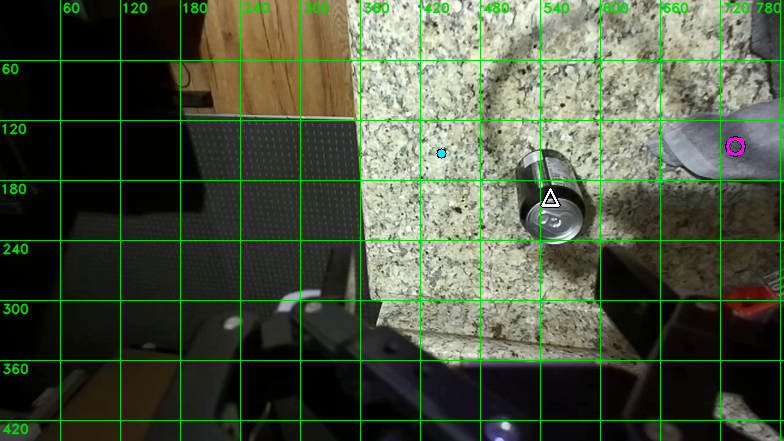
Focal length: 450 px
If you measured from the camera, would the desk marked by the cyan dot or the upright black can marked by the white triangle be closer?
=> The upright black can
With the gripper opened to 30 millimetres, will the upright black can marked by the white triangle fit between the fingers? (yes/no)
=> No
